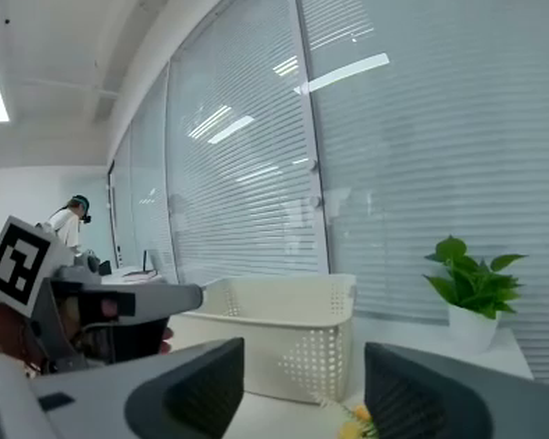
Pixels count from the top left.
What's the straight distance from the flowers near (x=356, y=432) over to the basket near (x=277, y=335)?
A) 7.3 cm B) 15.6 cm
B
What's the straight distance from the spot at pixel (x=142, y=206) over to the spot at pixel (x=126, y=191)?
A) 147.8 cm B) 51.9 cm C) 104.3 cm D) 73.6 cm
D
What's the straight distance from the spot at pixel (x=279, y=230) over to the spot at pixel (x=445, y=296)?
A) 15.1 cm B) 34.2 cm C) 51.5 cm D) 22.7 cm
C
What's the straight distance from the spot at pixel (x=329, y=151) over to the spot at pixel (x=323, y=202)?
A) 4.0 cm B) 7.7 cm C) 28.2 cm D) 14.7 cm
D
The flowers near (x=356, y=432) vs the spot at pixel (x=326, y=106), which is nearer the lens?
A) the flowers near (x=356, y=432) B) the spot at pixel (x=326, y=106)
A
In terms of distance from the camera, does the spot at pixel (x=126, y=191) exceed the basket near (x=277, y=335)?
A) No B) Yes
B
For my depth test, please say which of the spot at pixel (x=279, y=230) and the spot at pixel (x=329, y=151) is the farther object.
A) the spot at pixel (x=279, y=230) B) the spot at pixel (x=329, y=151)
A
depth from camera for the spot at pixel (x=323, y=202)
A) 89.1 cm B) 58.2 cm
B
